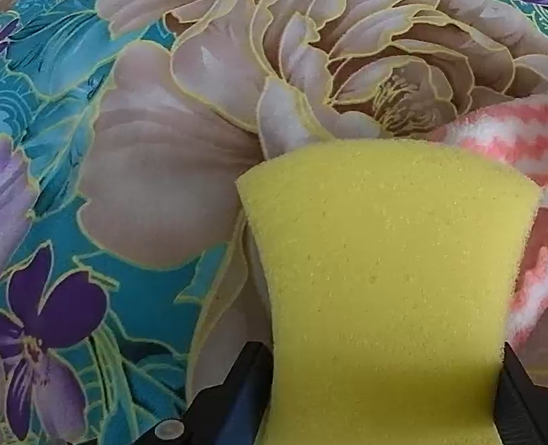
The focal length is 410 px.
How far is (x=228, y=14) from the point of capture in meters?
0.193

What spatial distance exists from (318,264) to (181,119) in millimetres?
106

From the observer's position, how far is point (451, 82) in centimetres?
17.3

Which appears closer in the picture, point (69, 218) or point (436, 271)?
point (436, 271)

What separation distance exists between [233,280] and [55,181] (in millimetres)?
97

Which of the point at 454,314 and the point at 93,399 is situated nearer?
the point at 454,314

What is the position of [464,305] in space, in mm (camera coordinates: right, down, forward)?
(45, 20, 89)

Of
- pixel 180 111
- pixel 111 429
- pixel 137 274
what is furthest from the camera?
pixel 180 111

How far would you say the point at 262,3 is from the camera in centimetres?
19.6

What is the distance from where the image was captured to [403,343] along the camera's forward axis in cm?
9.0

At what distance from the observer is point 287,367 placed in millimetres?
95

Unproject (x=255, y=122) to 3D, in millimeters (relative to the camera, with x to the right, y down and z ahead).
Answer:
(-9, -41, 166)

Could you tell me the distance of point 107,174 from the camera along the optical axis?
16.3 centimetres

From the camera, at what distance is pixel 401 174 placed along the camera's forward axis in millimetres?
92

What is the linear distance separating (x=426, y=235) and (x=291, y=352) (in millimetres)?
43

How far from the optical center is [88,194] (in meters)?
0.161

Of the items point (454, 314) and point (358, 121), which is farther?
point (358, 121)

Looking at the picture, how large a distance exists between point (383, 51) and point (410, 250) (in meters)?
0.128

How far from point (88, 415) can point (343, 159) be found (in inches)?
4.84

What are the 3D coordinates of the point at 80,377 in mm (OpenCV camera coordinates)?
(-74, 53, 131)

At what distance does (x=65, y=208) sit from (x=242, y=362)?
110 mm

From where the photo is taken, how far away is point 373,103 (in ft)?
0.553

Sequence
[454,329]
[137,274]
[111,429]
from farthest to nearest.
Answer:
[137,274]
[111,429]
[454,329]
